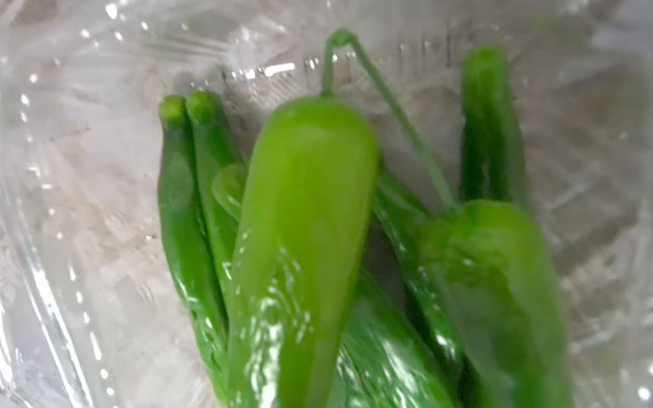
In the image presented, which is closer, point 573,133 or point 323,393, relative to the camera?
point 323,393

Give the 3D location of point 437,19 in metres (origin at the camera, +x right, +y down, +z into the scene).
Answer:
(0.027, -0.043, 0.119)

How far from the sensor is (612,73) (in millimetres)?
116

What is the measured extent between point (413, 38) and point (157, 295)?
4.88 inches

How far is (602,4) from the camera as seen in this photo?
0.112 meters

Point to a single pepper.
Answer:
[295, 254]

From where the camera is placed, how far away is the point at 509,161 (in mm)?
118

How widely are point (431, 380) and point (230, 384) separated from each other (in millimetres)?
53

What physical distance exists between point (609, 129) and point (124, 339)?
18.0 cm

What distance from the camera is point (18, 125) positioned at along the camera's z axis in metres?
0.154

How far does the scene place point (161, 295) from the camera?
167 mm

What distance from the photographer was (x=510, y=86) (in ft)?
0.388

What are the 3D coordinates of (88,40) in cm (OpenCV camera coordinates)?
(-7.7, -4.9, 13.8)

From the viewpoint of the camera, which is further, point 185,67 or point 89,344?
point 89,344

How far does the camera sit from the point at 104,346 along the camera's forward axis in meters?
0.182

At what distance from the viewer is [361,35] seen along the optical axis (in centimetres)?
12.3

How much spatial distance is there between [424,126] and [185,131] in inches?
2.70

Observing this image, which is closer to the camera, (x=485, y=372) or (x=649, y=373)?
(x=485, y=372)
